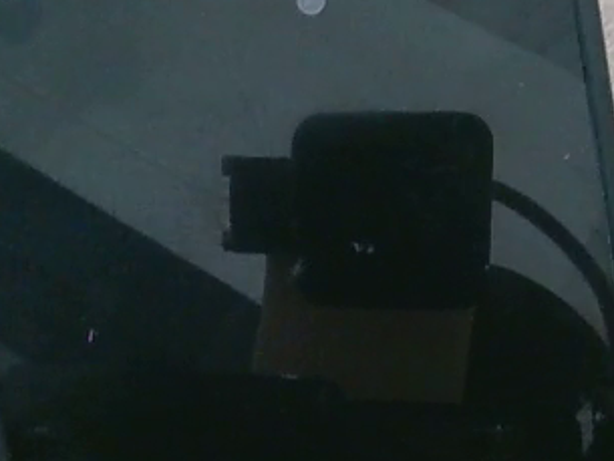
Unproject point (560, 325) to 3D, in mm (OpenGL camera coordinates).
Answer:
(28, -10, -86)

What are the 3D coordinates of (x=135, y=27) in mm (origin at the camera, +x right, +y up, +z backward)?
(-19, 23, -90)

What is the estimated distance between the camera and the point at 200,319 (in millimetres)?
90

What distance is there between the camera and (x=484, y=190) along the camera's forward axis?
0.09m

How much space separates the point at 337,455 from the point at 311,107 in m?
0.04

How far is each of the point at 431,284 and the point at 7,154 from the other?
0.167ft

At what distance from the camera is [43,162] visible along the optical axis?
9.1 centimetres

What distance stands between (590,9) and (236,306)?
0.163ft

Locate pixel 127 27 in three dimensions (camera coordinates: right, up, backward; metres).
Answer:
(-0.020, 0.023, -0.090)

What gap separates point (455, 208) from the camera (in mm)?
87

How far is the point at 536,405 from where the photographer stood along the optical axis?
87 millimetres

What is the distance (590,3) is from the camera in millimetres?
85

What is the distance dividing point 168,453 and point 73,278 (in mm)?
23

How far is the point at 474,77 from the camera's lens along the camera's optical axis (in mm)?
86

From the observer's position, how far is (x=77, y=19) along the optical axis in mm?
90

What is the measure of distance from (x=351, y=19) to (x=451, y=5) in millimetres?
11

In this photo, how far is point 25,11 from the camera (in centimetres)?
9.1

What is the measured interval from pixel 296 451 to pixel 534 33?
0.172 feet
